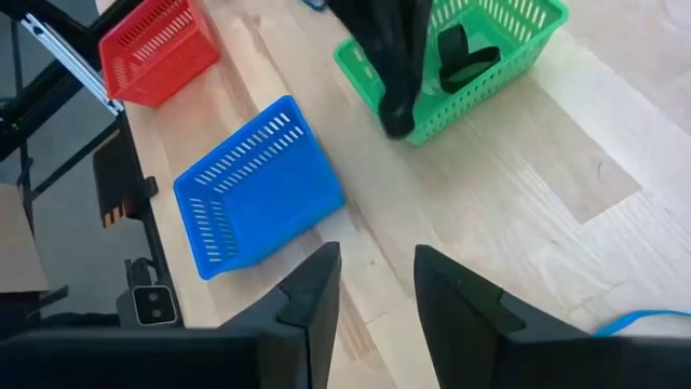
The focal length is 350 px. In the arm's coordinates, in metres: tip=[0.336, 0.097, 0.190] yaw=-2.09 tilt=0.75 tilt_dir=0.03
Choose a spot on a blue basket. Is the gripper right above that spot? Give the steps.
Blue basket: pixel (257, 192)
Where the gripper would land: (466, 277)
Gap right in the picture ≈ -0.205 m
Gap up in the picture ≈ 0.090 m
Picture right, in the arm's axes = (cos(yaw), sin(yaw)) = (cos(-2.09), sin(-2.09)) = (-0.496, -0.868)
Picture up, in the arm's axes = (-sin(yaw), cos(yaw)) = (0.868, -0.496)
Move = gap right * picture right + gap up * picture up = -0.205 * (-0.496, -0.868) + 0.090 * (0.868, -0.496) = (0.180, 0.133) m
Target = tip + move = (0.336, 0.097) + (0.180, 0.133) = (0.516, 0.230) m
Length of the move = sqrt(0.180^2 + 0.133^2) = 0.224 m
Lined up (within 0.02 m)? 0.224 >= 0.02, so no
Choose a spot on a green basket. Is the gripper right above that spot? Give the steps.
Green basket: pixel (512, 25)
Where the gripper would land: (466, 277)
Gap right in the picture ≈ 0.057 m
Gap up in the picture ≈ 0.210 m
Picture right, in the arm's axes = (cos(yaw), sin(yaw)) = (cos(-2.09), sin(-2.09)) = (-0.496, -0.868)
Picture up, in the arm's axes = (-sin(yaw), cos(yaw)) = (0.868, -0.496)
Move = gap right * picture right + gap up * picture up = 0.057 * (-0.496, -0.868) + 0.210 * (0.868, -0.496) = (0.154, -0.154) m
Target = tip + move = (0.336, 0.097) + (0.154, -0.154) = (0.490, -0.057) m
Length of the move = sqrt(0.154^2 + (-0.154)^2) = 0.218 m
Lined up (within 0.02 m)? 0.218 >= 0.02, so no
